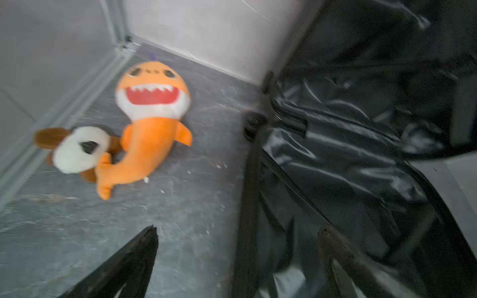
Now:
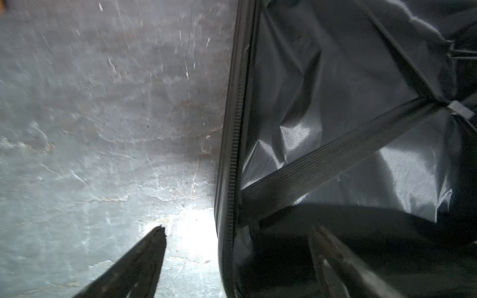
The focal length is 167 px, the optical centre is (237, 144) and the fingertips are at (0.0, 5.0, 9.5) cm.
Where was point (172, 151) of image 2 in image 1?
out of view
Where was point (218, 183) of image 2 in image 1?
out of view
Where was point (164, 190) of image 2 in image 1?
out of view
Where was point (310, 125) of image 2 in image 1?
[296, 272]
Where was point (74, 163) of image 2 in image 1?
out of view
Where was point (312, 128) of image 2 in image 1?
[298, 275]
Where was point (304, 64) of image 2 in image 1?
[285, 224]
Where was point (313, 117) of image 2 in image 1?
[297, 267]
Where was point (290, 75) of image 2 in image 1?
[276, 233]
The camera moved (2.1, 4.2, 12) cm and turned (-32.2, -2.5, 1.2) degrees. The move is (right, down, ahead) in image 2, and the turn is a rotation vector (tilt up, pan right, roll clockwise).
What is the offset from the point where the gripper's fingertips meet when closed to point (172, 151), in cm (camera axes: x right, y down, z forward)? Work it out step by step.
In image 1: out of view, so can't triangulate
Estimated depth ~ 18.4 cm
Right of the camera = (x - centre x) * depth / focal length = (172 - 237) * 18.4 / 167 = -7.2 cm
Down from the camera = (y - centre y) * depth / focal length = (151 - 144) * 18.4 / 167 = 0.8 cm
Offset = (right, down, depth) - fingertips = (-7.2, 0.8, 18.4) - (0.0, 5.0, 9.5) = (-7.2, -4.2, 8.9) cm
Between the fingers? no
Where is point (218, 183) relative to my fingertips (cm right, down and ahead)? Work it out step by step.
In image 1: out of view, so can't triangulate
Estimated depth ~ 19.0 cm
Right of the camera ~ -2.2 cm
Down from the camera ~ 4.2 cm
Offset = (right, down, depth) - fingertips = (-2.2, 4.2, 19.0) - (0.0, 5.0, 9.5) = (-2.2, -0.8, 9.5) cm
Between the fingers? no
